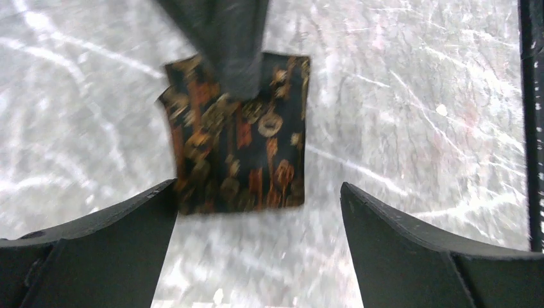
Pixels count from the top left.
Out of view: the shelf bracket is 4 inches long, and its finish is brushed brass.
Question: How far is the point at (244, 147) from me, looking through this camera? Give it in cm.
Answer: 11.8

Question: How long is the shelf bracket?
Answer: The shelf bracket is 4 inches long.

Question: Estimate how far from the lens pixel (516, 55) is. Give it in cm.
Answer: 24.8

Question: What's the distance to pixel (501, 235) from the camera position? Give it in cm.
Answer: 22.9

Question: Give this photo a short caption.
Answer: Dark patterned item on marbled surface

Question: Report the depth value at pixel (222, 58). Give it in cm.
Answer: 11.4

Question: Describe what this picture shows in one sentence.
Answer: A dark, squarish item with a brownish circular pattern sits on a shiny grey surface with pale veins, with black gripper fingers at the lower edges and a blurry dark object at the top.

